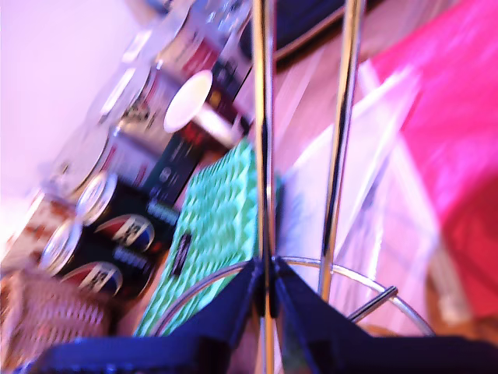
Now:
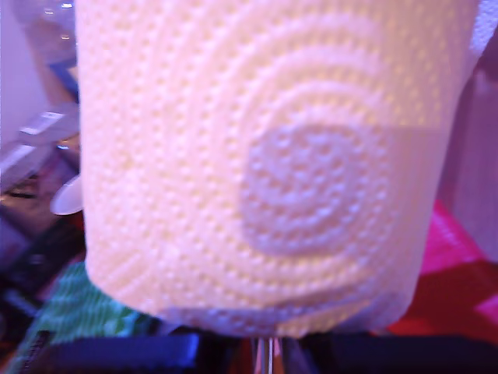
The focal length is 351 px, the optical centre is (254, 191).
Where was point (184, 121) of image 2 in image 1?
out of view
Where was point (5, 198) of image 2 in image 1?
[125, 122]
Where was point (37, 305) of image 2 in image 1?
[178, 214]
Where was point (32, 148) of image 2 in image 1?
[135, 69]
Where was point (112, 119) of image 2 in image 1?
out of view
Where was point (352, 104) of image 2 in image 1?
out of view
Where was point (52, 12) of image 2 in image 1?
out of view
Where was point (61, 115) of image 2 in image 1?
[152, 31]
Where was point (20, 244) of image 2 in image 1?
[150, 162]
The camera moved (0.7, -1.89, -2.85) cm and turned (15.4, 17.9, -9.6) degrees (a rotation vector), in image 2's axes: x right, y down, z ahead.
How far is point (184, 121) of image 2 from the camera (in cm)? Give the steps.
Match in image 1: out of view, so can't triangulate
Estimated depth ≈ 6.1 cm
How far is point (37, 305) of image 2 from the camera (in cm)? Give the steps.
Match in image 1: (178, 214)
Lens distortion: small
Corrected for the turn = (178, 214) rotated by (-15.4, -17.9, 9.6) degrees = (29, 297)
Disparity in x = 29 - 37 = -8 px, too small to triangulate
Estimated depth ≈ 39.3 cm
